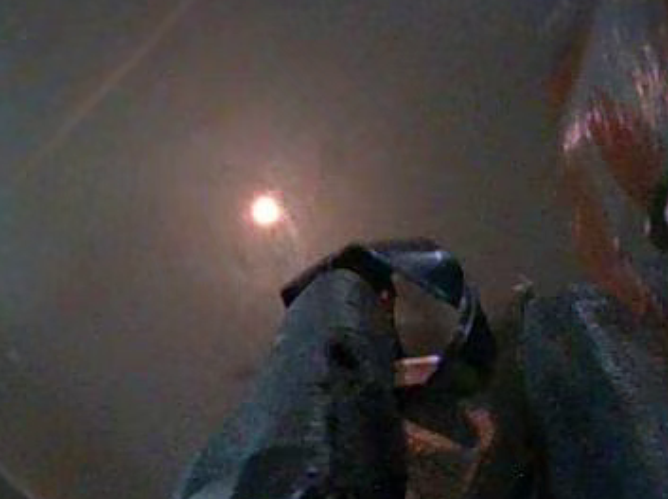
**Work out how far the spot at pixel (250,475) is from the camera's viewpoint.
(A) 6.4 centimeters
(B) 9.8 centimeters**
(A)

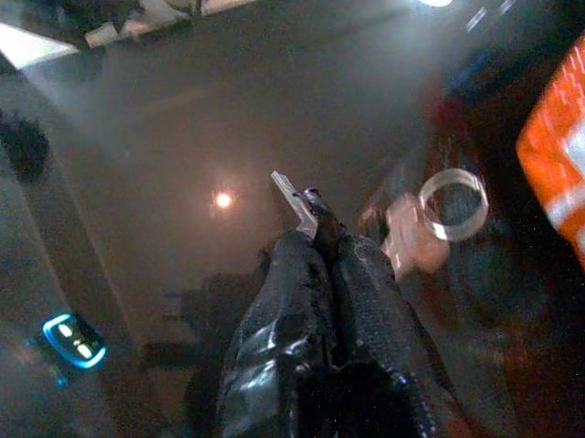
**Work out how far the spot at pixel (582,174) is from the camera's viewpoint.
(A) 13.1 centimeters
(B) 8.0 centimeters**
(A)

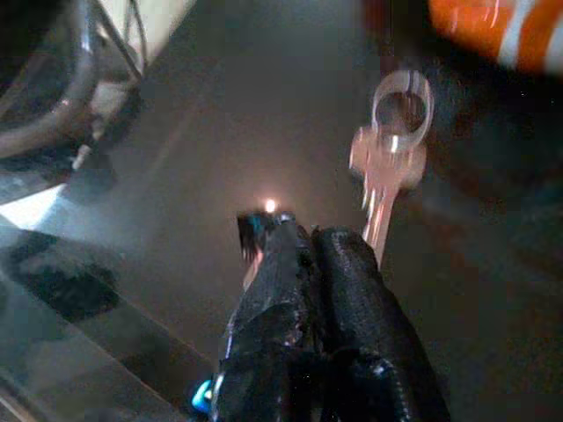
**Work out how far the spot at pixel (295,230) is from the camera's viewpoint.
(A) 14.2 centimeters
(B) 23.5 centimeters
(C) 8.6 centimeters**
(C)

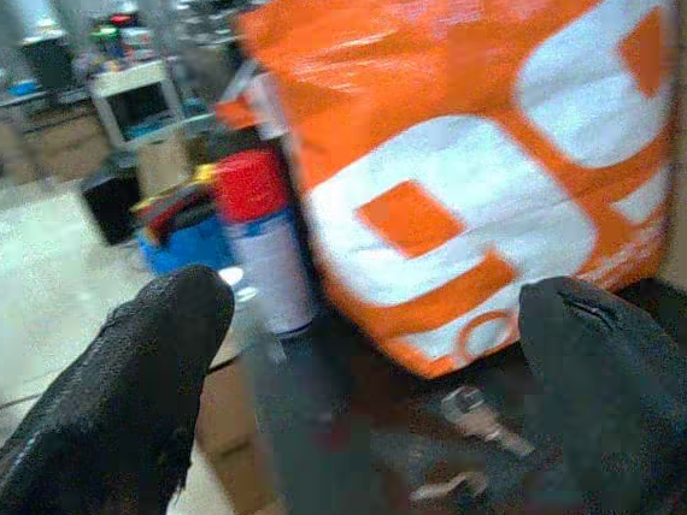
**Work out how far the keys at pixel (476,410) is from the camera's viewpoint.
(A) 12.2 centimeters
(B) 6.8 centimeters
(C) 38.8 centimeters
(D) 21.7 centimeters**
(C)

